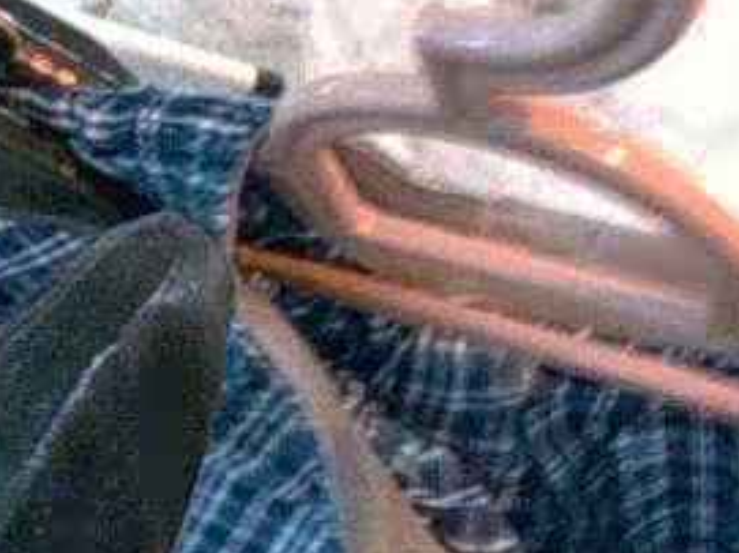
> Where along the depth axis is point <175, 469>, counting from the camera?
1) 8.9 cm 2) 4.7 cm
1) 8.9 cm
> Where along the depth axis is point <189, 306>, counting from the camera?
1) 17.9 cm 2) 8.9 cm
2) 8.9 cm
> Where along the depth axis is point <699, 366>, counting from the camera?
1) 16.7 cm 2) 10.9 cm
1) 16.7 cm
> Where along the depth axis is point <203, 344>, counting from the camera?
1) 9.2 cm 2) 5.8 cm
1) 9.2 cm
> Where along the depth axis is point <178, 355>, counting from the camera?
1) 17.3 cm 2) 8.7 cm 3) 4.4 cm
2) 8.7 cm
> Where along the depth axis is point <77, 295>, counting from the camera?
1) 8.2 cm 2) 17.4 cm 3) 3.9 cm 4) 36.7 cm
1) 8.2 cm
